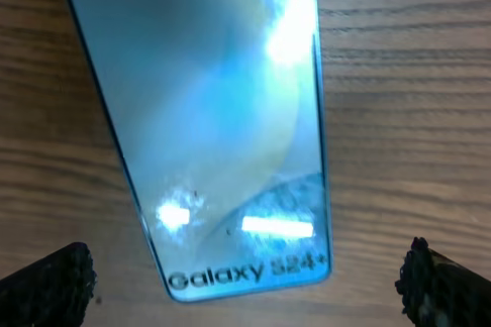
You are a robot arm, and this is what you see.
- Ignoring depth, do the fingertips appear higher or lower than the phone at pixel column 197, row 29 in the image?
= lower
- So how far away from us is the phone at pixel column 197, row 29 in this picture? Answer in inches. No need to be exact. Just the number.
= 4
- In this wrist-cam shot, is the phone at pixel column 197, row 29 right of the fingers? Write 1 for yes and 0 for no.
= 0
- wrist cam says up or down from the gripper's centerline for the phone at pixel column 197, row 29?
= up
